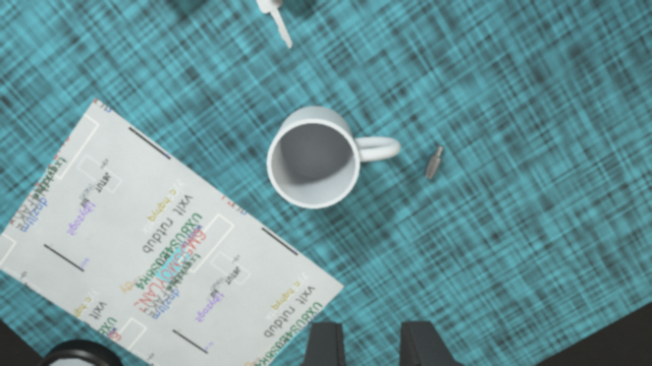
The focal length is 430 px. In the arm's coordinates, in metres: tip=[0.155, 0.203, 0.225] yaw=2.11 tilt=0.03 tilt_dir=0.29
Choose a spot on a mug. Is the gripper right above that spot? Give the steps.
Mug: pixel (320, 157)
Where the gripper would land: (338, 150)
Gap right in the image ≈ -0.017 m
Gap up in the image ≈ -0.006 m
Image right, in the arm's axes = (cos(yaw), sin(yaw)) = (cos(2.11), sin(2.11)) = (-0.513, 0.858)
Image up, in the arm's axes = (-sin(yaw), cos(yaw)) = (-0.858, -0.513)
Move = gap right × image right + gap up × image up = -0.017 × (-0.513, 0.858) + (-0.006) × (-0.858, -0.513) = (0.014, -0.012) m
New position = tip + move = (0.155, 0.203) + (0.014, -0.012) = (0.169, 0.191) m
Length of the move = √(0.014² + (-0.012)²) = 0.018 m
Lined up (within 0.02 m)? 0.018 < 0.02, so yes
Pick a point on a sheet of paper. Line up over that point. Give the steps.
Sheet of paper: pixel (158, 254)
Where the gripper would land: (338, 150)
Gap right in the image ≈ -0.181 m
Gap up in the image ≈ -0.107 m
Image right, in the arm's axes = (cos(yaw), sin(yaw)) = (cos(2.11), sin(2.11)) = (-0.513, 0.858)
Image up, in the arm's axes = (-sin(yaw), cos(yaw)) = (-0.858, -0.513)
Move = gap right × image right + gap up × image up = -0.181 × (-0.513, 0.858) + (-0.107) × (-0.858, -0.513) = (0.185, -0.100) m
New position = tip + move = (0.155, 0.203) + (0.185, -0.100) = (0.340, 0.103) m
Length of the move = √(0.185² + (-0.100)²) = 0.210 m
Lined up to begin with (within 0.02 m)? 0.210 ≥ 0.02, so no
